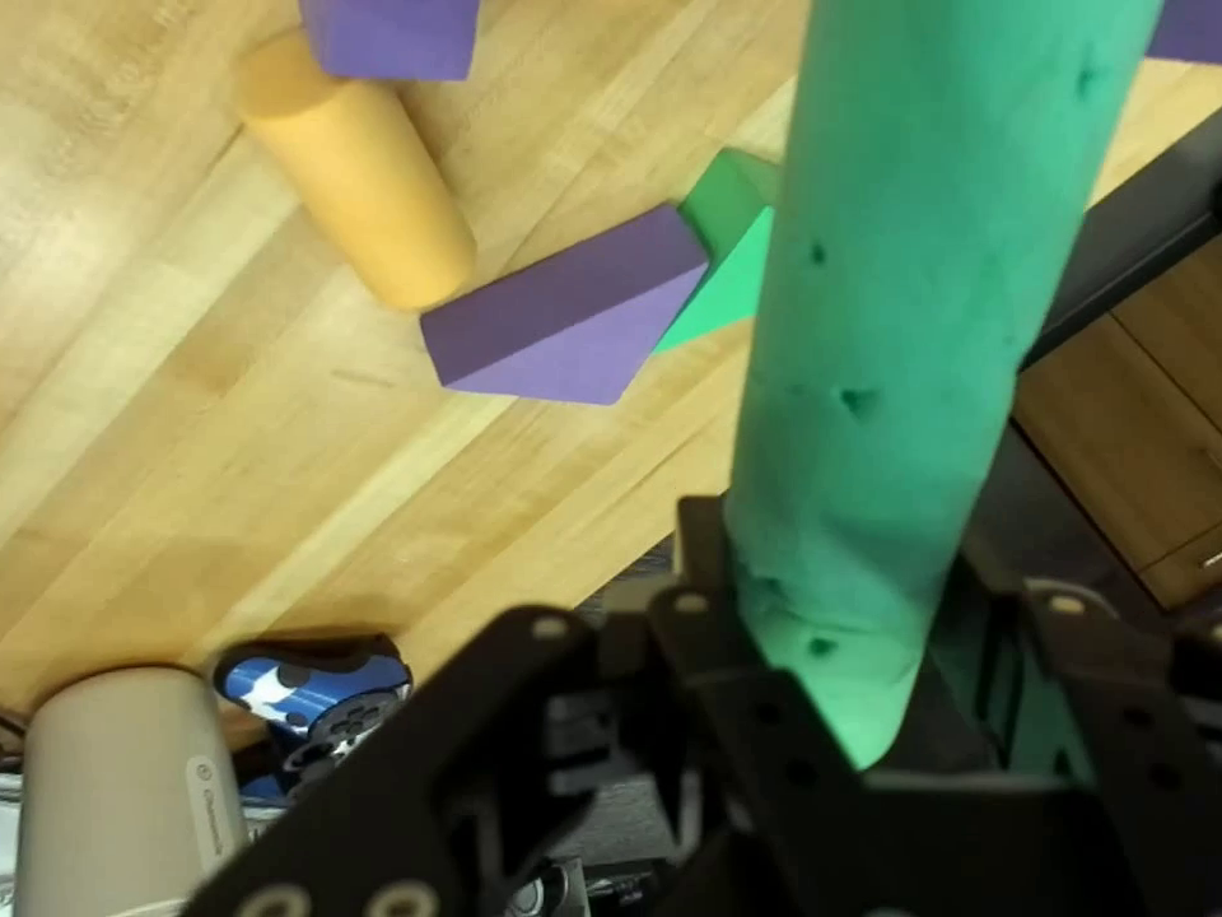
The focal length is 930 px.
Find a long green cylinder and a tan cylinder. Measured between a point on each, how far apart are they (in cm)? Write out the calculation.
Long green cylinder: pixel (964, 91), depth ≈ 9.5 cm
Tan cylinder: pixel (330, 122), depth ≈ 24.1 cm
Gap in the image plane ≈ 12.6 cm
Depth gap = 24.1 - 9.5 = 14.6 cm
Straight-line distance = sqrt(gap in the image plane^2 + depth gap^2) = sqrt(12.6^2 + 14.6^2) = 19.3 cm
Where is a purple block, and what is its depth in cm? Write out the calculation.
Pixel: (550, 335)
Edge pixels: (452, 388), (701, 275)
Span in the image = sqrt((701 - 452)^2 + (388 - 275)^2) = 273 px
True span ≈ 9.6 cm
Depth = focal length * true span / span in the image = 930 * 9.6 / 273 = 32.7 cm
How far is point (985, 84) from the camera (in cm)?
9.4
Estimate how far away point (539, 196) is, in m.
0.318
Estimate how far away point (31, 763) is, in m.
0.408
